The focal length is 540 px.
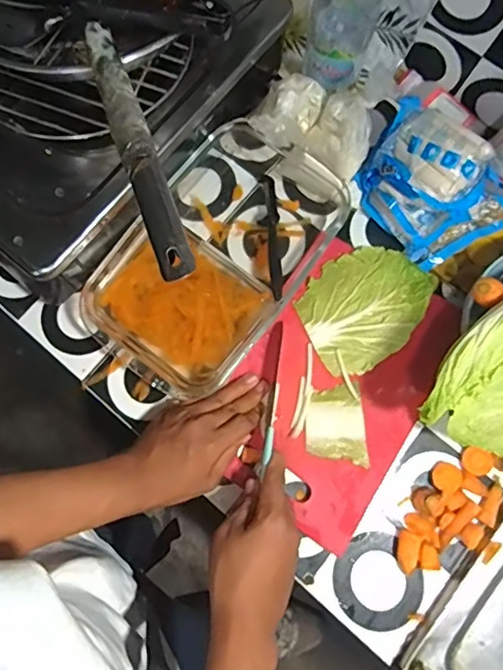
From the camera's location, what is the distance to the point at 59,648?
12.97 inches

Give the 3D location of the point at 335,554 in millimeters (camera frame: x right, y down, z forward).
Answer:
(78, 207, 540)

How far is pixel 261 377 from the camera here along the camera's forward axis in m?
0.575

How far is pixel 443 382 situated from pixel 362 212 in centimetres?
23.1

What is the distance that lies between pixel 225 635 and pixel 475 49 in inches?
23.19

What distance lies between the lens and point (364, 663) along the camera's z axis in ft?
4.273

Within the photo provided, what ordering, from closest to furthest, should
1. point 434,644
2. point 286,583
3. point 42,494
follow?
point 42,494 < point 286,583 < point 434,644

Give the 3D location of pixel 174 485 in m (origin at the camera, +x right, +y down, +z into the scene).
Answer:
(-0.072, 0.137, 0.503)

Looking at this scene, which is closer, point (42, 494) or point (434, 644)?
point (42, 494)

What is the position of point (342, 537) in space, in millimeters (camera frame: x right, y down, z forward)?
(85, 191, 541)

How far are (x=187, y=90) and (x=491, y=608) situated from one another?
0.576 meters

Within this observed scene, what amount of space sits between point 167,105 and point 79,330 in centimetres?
25.5

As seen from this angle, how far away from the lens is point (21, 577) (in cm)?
32.3

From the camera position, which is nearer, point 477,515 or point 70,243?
point 70,243

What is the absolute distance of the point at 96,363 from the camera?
0.570 metres

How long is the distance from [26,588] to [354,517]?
32.2cm

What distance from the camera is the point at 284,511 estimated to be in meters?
0.480

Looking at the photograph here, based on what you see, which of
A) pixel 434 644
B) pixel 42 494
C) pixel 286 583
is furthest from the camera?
pixel 434 644

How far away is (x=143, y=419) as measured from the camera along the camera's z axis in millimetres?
563

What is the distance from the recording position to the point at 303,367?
577 millimetres

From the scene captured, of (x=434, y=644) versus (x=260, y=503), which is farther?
(x=434, y=644)

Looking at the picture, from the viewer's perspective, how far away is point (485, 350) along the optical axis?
47.3 centimetres

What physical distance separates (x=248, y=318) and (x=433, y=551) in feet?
0.938
